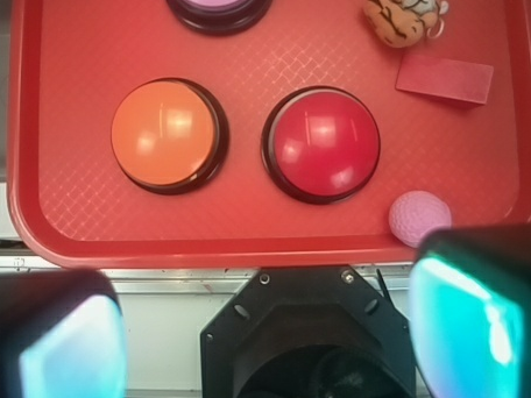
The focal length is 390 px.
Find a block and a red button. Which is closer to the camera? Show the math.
Block: at (444, 79), depth ≈ 30.2 cm
Red button: at (321, 143), depth ≈ 27.0 cm
Depths: 27.0 < 30.2
Closer: red button
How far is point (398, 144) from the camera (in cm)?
30.5
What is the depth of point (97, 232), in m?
0.302
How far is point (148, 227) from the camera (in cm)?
30.1
